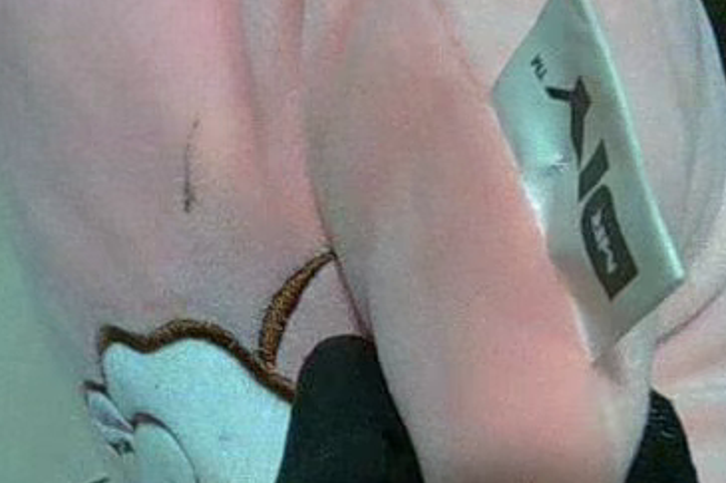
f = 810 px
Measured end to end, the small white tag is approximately 2.4 centimetres.
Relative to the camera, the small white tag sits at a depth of 6.3 centimetres.
